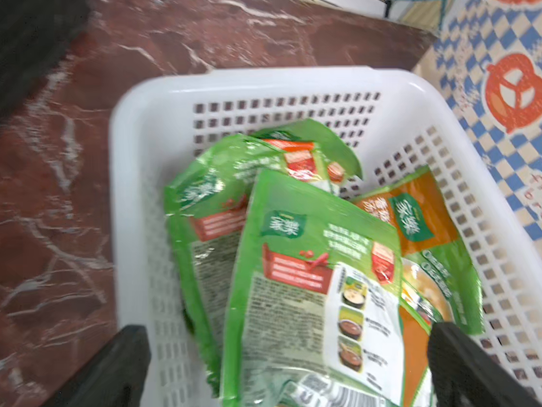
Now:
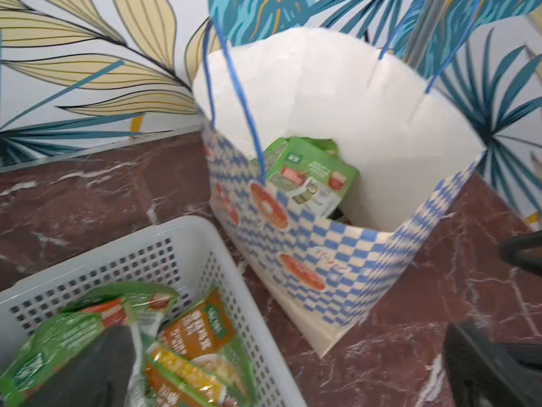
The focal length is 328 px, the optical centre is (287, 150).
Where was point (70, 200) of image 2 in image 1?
[229, 29]
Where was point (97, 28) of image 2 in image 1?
out of view
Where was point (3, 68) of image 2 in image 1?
out of view
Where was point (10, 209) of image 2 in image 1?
[164, 9]
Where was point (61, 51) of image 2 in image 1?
out of view
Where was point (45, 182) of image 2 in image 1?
out of view
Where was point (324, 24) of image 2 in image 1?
out of view
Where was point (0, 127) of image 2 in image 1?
out of view
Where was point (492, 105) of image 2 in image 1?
out of view
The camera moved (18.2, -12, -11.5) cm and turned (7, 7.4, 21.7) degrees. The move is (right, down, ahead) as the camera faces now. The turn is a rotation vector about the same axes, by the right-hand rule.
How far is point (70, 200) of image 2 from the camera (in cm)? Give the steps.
Match in image 1: (229, 29)
Lens distortion: small, but non-square pixels can throw off triangulation
Depth: about 52.1 cm
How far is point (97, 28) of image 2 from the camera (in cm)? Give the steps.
Match in image 1: out of view, so can't triangulate
Depth: about 49.5 cm
